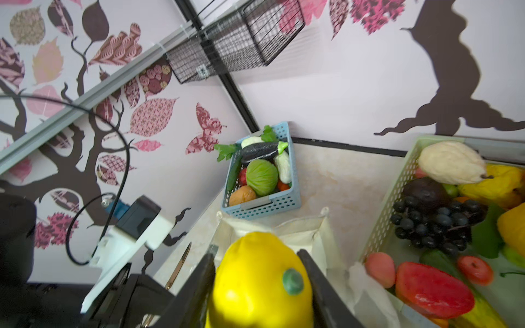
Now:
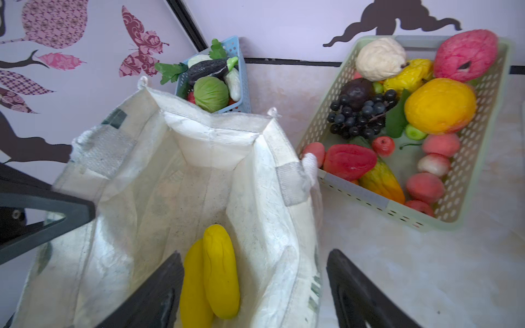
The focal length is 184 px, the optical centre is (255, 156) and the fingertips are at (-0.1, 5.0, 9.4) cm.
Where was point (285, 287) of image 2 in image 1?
out of view
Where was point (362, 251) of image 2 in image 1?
out of view
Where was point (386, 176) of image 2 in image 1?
[491, 321]
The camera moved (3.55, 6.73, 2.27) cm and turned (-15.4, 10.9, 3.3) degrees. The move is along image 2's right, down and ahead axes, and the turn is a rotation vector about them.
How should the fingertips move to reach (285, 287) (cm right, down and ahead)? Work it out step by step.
In image 1: out of view, so can't triangulate
Estimated depth ≈ 17.8 cm
Right of the camera ≈ 2.9 cm
Down from the camera ≈ 12.0 cm
Offset = (right, down, depth) - fingertips = (2.9, 12.0, 17.8) - (-0.1, 5.0, 9.4) = (3.0, 7.0, 8.4) cm
Would the fingertips close on that exact spot? no
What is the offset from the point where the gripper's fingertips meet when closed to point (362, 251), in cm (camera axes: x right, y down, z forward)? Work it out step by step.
In image 1: out of view, so can't triangulate
Estimated depth ≈ 27.8 cm
Right of the camera ≈ 16.3 cm
Down from the camera ≈ 13.5 cm
Offset = (right, down, depth) - fingertips = (16.3, 13.5, 27.8) - (-0.1, 5.0, 9.4) = (16.4, 8.5, 18.4) cm
Would the fingertips close on that exact spot? no
